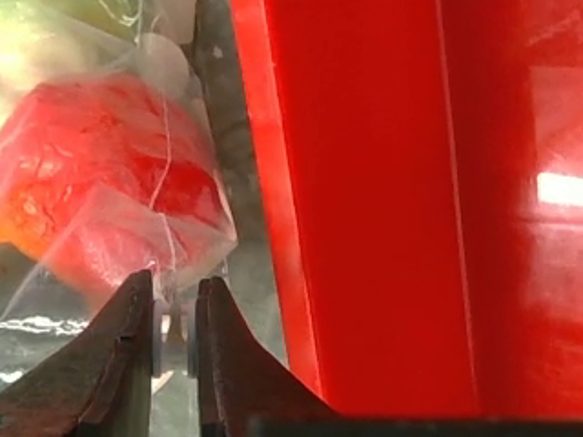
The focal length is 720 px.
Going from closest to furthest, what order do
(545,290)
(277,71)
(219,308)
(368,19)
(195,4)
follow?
(219,308) < (277,71) < (368,19) < (545,290) < (195,4)

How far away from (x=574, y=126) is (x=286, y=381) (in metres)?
0.157

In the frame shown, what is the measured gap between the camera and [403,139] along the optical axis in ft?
0.729

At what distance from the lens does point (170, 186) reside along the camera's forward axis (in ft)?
0.683

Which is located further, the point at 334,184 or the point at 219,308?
the point at 334,184

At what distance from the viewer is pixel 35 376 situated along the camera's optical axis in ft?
0.290

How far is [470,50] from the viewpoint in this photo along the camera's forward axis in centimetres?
22.7

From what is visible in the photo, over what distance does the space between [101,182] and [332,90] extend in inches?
2.80

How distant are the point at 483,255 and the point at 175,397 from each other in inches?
8.48

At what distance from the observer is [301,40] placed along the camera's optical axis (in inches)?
7.38

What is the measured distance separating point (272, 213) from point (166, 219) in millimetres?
31

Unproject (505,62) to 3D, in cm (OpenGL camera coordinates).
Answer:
(6.3, 4.7, -22.2)

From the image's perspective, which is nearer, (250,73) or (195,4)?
(250,73)

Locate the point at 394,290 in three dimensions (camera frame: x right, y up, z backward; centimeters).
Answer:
(3.1, -2.2, -22.6)

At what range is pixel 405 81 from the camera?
0.220 metres

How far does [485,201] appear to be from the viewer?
240mm

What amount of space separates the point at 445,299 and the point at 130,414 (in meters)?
0.162

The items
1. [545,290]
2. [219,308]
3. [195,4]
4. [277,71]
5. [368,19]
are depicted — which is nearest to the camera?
[219,308]

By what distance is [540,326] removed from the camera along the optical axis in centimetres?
24.2

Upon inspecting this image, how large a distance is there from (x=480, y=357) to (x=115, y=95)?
153mm

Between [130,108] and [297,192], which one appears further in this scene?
[130,108]

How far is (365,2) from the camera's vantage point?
0.204 metres

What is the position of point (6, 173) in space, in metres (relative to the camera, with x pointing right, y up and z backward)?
(-0.089, 0.014, -0.214)
